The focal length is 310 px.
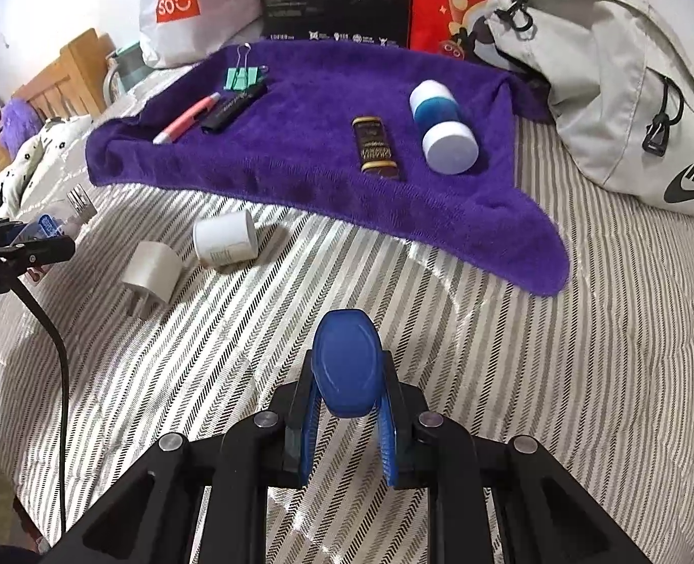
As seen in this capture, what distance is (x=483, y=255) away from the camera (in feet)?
0.509

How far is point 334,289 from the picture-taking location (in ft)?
0.543

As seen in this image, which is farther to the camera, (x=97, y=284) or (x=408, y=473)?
(x=97, y=284)

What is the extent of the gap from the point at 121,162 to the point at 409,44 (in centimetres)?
34.6

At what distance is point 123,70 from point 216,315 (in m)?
0.601

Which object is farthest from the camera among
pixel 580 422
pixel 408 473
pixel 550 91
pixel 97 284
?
pixel 550 91

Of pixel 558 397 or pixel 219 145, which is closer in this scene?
pixel 558 397

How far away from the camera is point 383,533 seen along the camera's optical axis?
10.5 centimetres

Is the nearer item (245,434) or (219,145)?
(245,434)

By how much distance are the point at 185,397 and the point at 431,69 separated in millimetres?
332

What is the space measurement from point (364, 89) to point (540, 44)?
170 millimetres

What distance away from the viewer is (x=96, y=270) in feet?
0.593

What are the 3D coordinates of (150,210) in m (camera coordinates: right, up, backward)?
(-0.155, 0.056, -0.206)

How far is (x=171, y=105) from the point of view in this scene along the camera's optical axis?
0.822ft

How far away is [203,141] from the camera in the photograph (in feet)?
0.762

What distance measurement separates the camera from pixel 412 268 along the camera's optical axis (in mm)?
169

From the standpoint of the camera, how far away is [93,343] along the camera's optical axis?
0.152m

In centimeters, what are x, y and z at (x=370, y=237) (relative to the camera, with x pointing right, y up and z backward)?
(1.4, 2.6, -17.9)

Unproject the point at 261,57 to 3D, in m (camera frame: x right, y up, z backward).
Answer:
(-0.101, 0.264, -0.286)

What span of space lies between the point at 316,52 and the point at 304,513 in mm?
386

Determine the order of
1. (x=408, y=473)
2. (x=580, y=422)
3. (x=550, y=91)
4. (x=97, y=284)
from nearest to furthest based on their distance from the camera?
(x=408, y=473) → (x=580, y=422) → (x=97, y=284) → (x=550, y=91)

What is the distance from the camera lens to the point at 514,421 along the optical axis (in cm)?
12.6

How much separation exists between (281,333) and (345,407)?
7.4 cm
